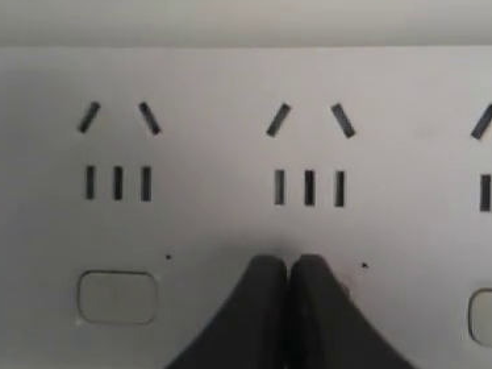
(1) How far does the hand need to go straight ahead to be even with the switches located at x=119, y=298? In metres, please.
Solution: 0.023 metres forward.
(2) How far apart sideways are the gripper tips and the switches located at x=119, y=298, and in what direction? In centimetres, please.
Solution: Something like 3.7 centimetres left.
